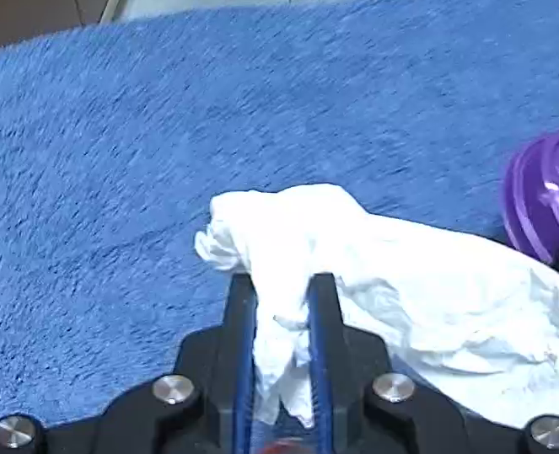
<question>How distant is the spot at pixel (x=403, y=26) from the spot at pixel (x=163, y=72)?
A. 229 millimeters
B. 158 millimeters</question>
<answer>B</answer>
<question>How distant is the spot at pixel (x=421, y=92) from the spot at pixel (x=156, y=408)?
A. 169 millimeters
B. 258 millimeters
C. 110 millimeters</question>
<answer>B</answer>
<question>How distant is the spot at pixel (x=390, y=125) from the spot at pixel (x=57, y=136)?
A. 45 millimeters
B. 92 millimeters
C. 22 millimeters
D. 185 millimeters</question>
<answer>D</answer>
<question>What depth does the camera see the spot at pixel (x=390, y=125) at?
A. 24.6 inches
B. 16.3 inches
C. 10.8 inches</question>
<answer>C</answer>
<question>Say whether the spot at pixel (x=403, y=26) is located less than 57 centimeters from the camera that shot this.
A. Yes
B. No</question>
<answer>A</answer>
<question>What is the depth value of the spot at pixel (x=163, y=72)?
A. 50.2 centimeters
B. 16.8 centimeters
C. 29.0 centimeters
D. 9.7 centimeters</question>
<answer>C</answer>
